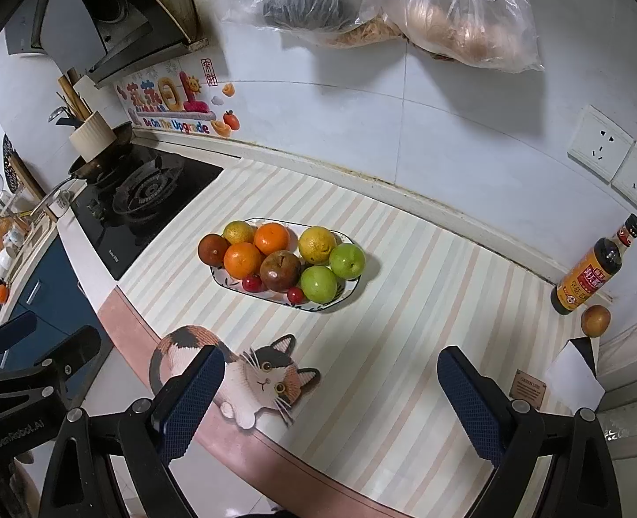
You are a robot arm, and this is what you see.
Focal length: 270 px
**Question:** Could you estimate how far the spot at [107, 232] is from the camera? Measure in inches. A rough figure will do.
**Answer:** Maybe 24 inches.

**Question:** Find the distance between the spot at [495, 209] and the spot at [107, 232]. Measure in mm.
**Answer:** Somewhere around 945 millimetres.

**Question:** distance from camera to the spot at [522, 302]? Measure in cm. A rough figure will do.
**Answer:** Close to 39 centimetres.

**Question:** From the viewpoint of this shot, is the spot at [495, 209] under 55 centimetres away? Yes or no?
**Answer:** Yes.

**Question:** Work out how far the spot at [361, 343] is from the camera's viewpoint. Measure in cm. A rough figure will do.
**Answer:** 39 centimetres or so.

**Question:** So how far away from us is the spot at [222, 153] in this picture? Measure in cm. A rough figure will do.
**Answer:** Close to 73 centimetres.

